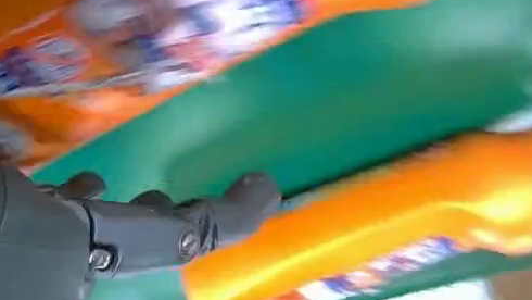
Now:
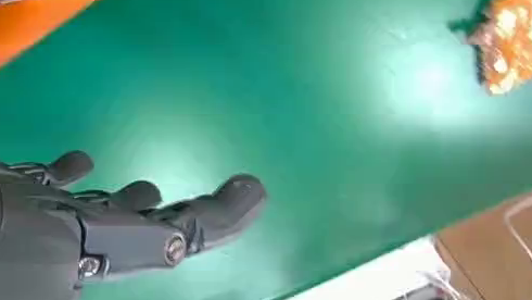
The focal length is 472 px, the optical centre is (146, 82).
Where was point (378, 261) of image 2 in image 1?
[421, 296]
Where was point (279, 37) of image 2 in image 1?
[357, 79]
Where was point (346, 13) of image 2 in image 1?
[435, 61]
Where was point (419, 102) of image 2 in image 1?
hidden
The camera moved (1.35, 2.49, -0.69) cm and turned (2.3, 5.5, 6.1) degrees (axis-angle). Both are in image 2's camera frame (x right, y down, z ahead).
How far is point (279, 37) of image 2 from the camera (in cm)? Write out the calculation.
Match in image 1: (357, 79)
Lens distortion: small
Corrected for the turn = (357, 79) rotated by (-2.3, -5.5, -6.1) degrees = (304, 78)
Disparity in y = 78 - 37 = 41 px
Pixels from centre = 78 - 82 = -4 px
Depth = (focal length * move down - pixels from centre * move ahead) / disparity = (472 * 2.49 - (-4) * (-0.69)) / 41 = (1175.28 - 2.76) / 41 = 1172.52 / 41 = 28.6 cm
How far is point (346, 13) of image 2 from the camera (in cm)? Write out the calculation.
Match in image 1: (435, 61)
Lens distortion: small
Corrected for the turn = (435, 61) rotated by (-2.3, -5.5, -6.1) degrees = (373, 54)
Disparity in y = 54 - 13 = 41 px
Pixels from centre = 54 - 82 = -28 px
Depth = (focal length * move down - pixels from centre * move ahead) / disparity = (472 * 2.49 - (-28) * (-0.69)) / 41 = (1175.28 - 19.32) / 41 = 1155.96 / 41 = 28.2 cm
